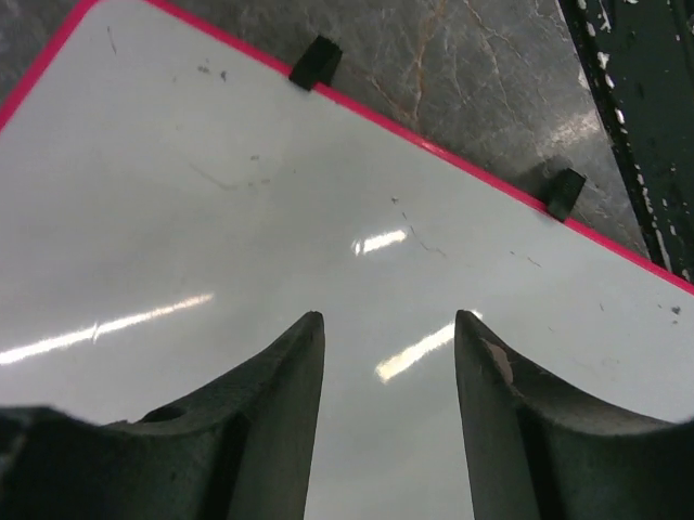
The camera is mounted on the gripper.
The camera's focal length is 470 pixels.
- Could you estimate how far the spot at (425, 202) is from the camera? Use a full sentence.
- The distance between the camera and the spot at (425, 202) comes out to 25.1 centimeters.
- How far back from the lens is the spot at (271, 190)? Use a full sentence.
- The distance between the lens and the spot at (271, 190) is 24.3 centimeters.
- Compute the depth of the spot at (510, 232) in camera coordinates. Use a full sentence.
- In camera coordinates, the spot at (510, 232) has a depth of 25.4 centimeters.
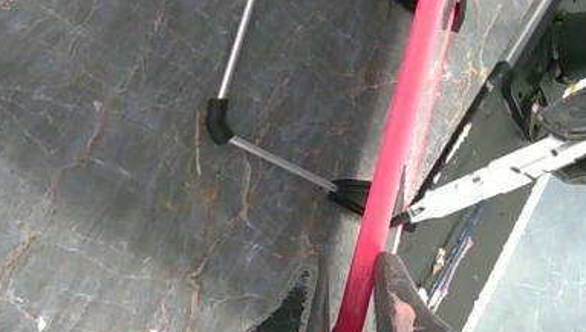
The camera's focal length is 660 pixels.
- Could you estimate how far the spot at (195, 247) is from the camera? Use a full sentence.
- The distance between the camera and the spot at (195, 247) comes out to 36.9 centimeters.
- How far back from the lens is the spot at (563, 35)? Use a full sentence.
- The distance between the lens and the spot at (563, 35) is 58.5 centimeters.
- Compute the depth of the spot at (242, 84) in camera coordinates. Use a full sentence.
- In camera coordinates, the spot at (242, 84) has a depth of 38.6 centimeters.
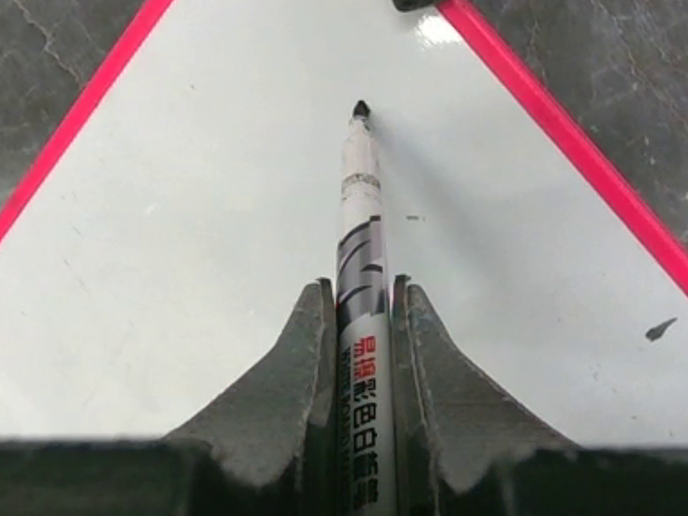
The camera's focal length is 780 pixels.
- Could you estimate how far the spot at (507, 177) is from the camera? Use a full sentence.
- The distance between the camera and the spot at (507, 177) comes out to 17.8 centimeters.
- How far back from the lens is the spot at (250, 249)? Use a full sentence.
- The distance between the lens and the spot at (250, 249) is 21.7 centimeters.
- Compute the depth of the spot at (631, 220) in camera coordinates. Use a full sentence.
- In camera coordinates, the spot at (631, 220) has a depth of 16.9 centimeters.
